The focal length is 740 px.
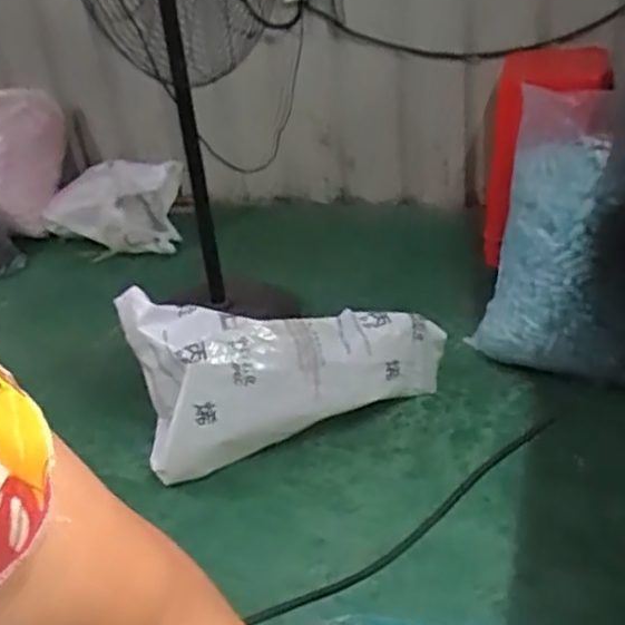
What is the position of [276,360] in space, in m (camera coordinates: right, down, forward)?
(-0.073, 0.099, 1.526)

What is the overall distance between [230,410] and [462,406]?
1.781ft

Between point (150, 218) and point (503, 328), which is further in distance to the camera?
point (150, 218)

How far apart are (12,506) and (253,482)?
53.43 inches

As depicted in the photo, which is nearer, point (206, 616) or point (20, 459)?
point (20, 459)

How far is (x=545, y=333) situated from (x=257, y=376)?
63.6cm

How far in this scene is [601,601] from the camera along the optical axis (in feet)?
3.730

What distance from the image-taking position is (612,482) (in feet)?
4.605

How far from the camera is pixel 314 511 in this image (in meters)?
1.411

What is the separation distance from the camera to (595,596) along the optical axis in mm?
1147

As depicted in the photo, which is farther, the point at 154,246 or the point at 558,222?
the point at 154,246

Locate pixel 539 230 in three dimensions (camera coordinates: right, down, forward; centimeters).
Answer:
(47.8, -17.3, 154.9)

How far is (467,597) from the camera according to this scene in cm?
120.4

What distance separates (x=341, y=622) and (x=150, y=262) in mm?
2024

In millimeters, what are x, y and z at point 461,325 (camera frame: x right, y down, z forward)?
(420, 38, 2076)

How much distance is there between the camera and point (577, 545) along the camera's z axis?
128.4cm

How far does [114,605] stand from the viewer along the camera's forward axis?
29.1 centimetres

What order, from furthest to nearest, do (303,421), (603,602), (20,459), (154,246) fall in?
(154,246) → (303,421) → (603,602) → (20,459)

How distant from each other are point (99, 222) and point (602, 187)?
6.480 feet

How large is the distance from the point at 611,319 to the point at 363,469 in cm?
58.3

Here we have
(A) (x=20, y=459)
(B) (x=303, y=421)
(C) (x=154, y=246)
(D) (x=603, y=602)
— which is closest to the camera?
(A) (x=20, y=459)

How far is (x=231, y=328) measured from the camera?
155.5 centimetres

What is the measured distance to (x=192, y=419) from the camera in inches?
59.86
